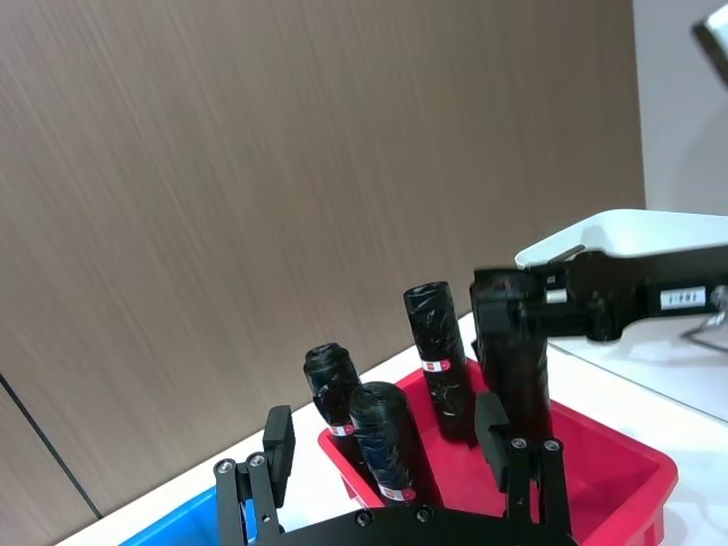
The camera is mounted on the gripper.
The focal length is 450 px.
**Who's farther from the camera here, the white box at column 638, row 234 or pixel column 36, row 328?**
the white box at column 638, row 234

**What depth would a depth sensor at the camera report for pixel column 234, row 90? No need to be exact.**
50cm

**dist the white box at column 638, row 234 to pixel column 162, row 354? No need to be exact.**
63cm

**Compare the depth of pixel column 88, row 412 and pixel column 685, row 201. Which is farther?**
pixel column 685, row 201

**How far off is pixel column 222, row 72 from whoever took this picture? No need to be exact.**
50cm

